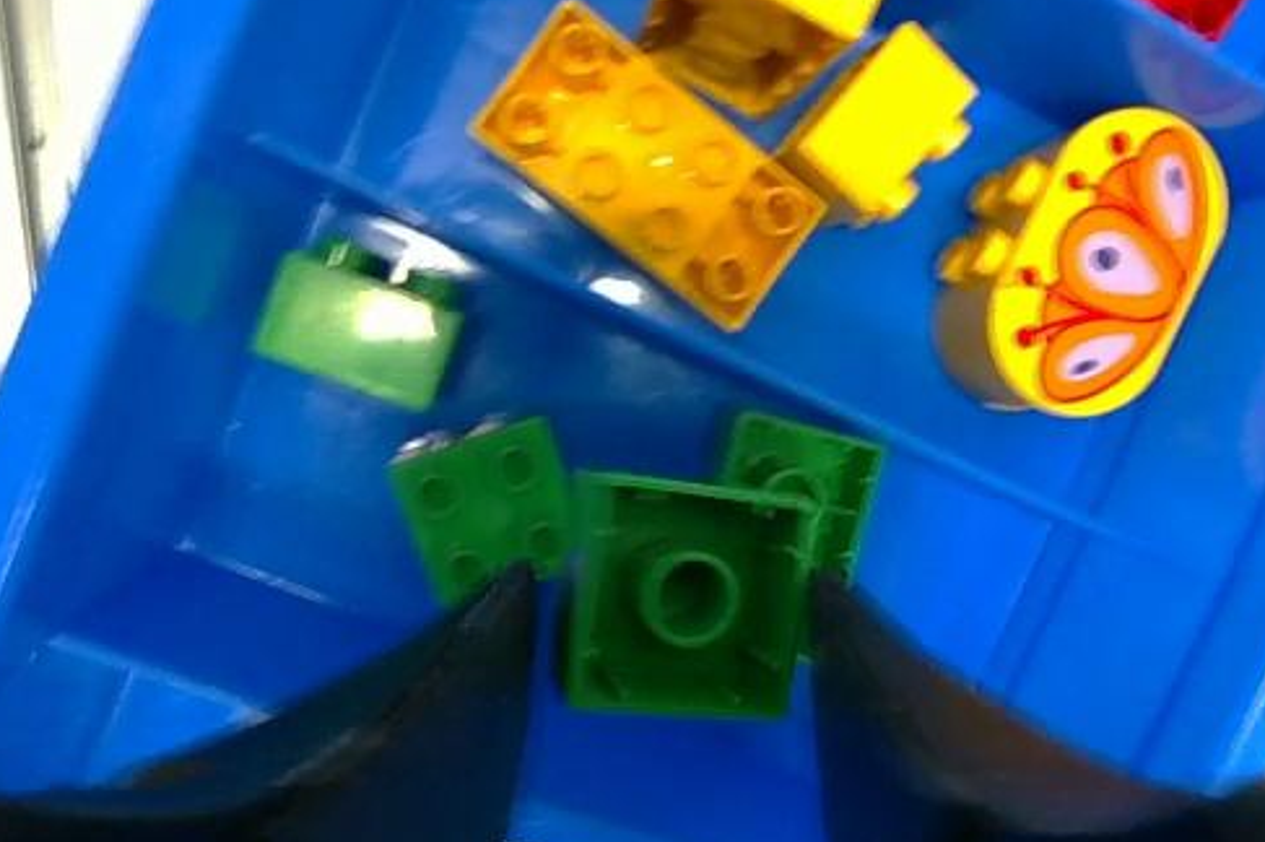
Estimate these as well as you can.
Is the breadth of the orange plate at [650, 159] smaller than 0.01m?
No
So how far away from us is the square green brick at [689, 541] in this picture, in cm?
15.5cm
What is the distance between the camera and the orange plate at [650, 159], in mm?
195mm
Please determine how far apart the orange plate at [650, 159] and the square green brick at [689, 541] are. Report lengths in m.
0.081m
